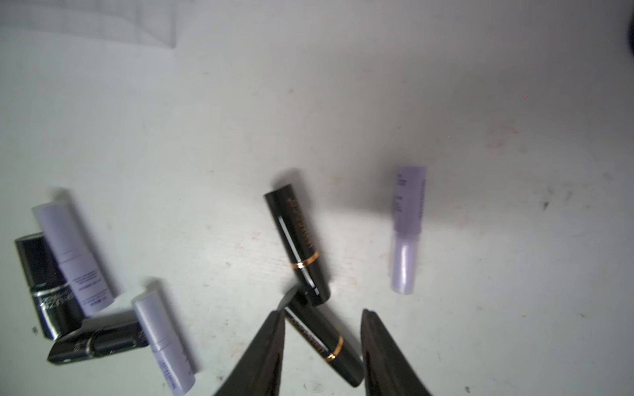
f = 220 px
In the direction the gripper is pointing, how far off is the gold-banded black lipstick at <322, 342> in cm? Answer: 3.4 cm
what correction lines the end effector up with the gold-banded black lipstick at <322, 342>? horizontal and vertical
In cm, please. Answer: right by 0.1 cm, then down by 6.6 cm
